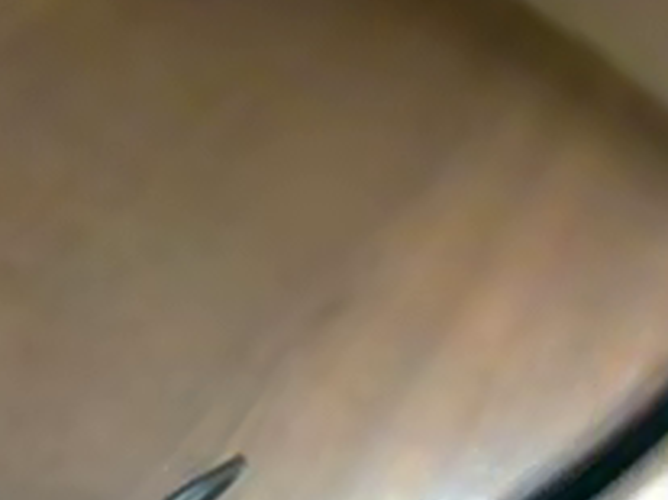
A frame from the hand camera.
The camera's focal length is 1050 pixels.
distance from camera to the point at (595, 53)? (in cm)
98.0 centimeters.

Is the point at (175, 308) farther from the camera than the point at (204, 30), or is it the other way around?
The point at (204, 30).

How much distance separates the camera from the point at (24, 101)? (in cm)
63.8 centimeters.

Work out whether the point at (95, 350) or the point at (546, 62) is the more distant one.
The point at (546, 62).

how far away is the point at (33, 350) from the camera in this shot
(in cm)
54.4 centimeters.

